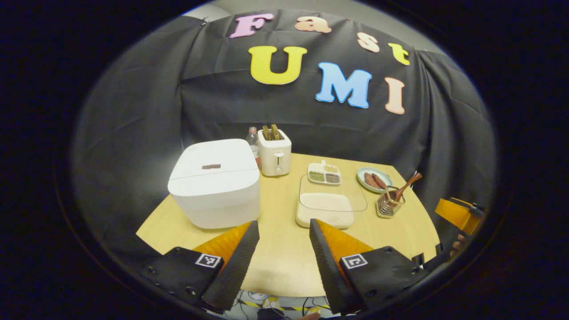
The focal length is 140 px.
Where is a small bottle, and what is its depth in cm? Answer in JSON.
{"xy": [251, 139], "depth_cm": 62.3}
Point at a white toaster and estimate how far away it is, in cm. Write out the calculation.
Position in the image: (275, 148)
Edges: (260, 153), (290, 151)
Size in the image = sqrt((290 - 260)^2 + (153 - 151)^2) = 30 px
Actual size: about 13.4 cm
Distance from the camera = focal length * actual size / size in the image = 140 * 13.4 / 30 = 62.5 cm
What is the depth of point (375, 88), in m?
0.657
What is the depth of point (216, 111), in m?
0.835
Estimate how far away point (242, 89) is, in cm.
76.0
